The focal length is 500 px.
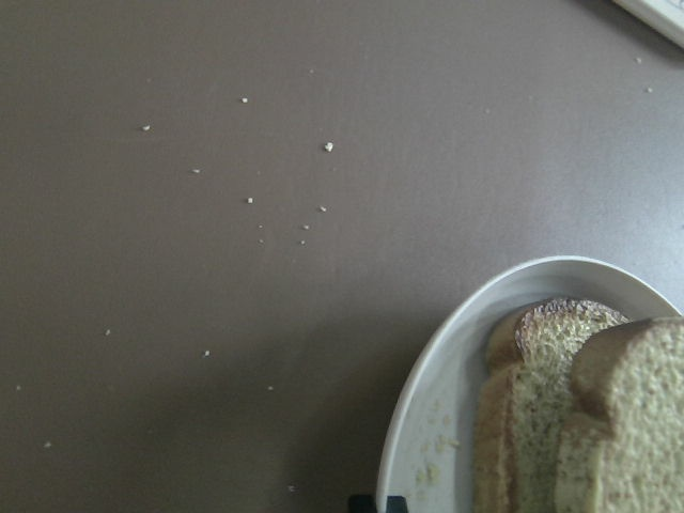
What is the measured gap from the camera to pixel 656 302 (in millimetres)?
219

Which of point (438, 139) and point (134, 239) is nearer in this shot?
point (134, 239)

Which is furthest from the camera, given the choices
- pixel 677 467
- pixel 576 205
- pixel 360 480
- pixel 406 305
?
pixel 576 205

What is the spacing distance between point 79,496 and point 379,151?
6.88 inches

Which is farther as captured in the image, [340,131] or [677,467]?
[340,131]

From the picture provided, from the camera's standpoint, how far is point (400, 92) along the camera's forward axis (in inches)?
9.38

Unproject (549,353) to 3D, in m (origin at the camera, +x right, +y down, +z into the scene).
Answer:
(0.076, 0.035, 0.183)

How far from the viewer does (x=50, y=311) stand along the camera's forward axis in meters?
0.17

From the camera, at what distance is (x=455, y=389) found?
0.18 m

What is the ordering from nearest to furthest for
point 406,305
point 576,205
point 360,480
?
point 360,480
point 406,305
point 576,205

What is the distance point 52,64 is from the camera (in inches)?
7.34

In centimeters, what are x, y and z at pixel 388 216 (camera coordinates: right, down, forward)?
(2.0, -1.9, 22.0)

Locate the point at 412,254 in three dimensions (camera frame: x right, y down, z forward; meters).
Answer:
(0.031, -0.002, 0.219)

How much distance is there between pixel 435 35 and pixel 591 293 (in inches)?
5.81

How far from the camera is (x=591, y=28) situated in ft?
0.97

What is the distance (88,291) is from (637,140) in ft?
0.97

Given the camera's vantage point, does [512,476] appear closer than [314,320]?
Yes

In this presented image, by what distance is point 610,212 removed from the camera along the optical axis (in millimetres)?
267

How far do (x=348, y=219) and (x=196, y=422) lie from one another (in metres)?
0.10

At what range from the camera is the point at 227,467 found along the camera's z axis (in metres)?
0.17

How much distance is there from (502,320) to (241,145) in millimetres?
127

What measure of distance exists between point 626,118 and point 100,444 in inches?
12.24

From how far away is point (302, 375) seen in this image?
0.626 ft
